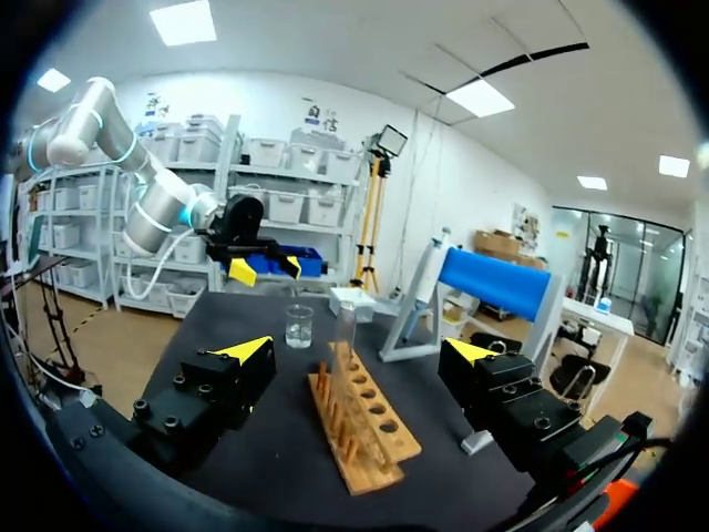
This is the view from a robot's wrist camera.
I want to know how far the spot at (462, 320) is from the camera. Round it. Approximately 2.2 m
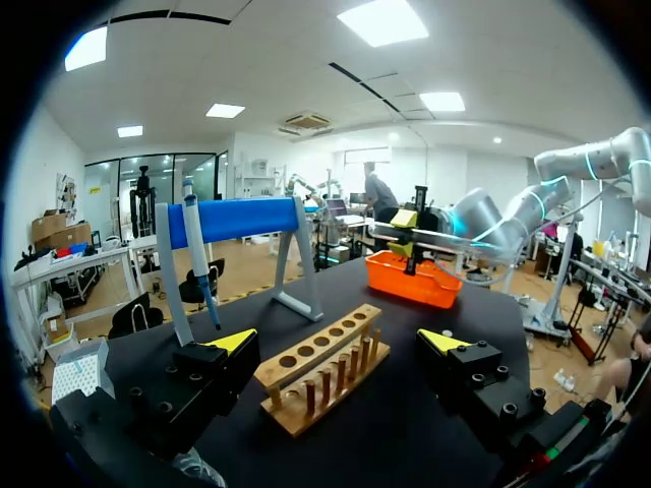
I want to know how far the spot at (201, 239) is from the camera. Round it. Approximately 0.3 m
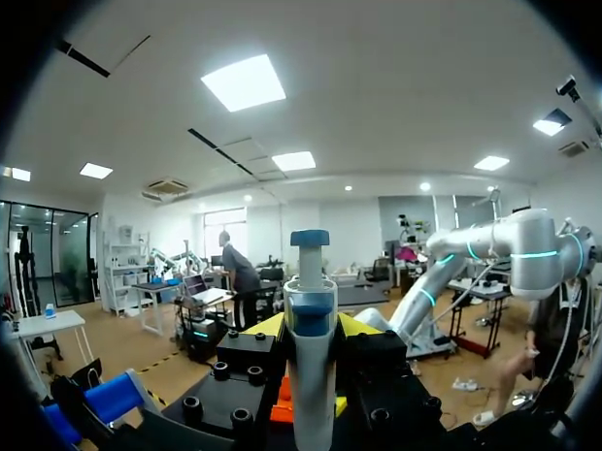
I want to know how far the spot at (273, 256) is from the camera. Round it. Approximately 5.3 m
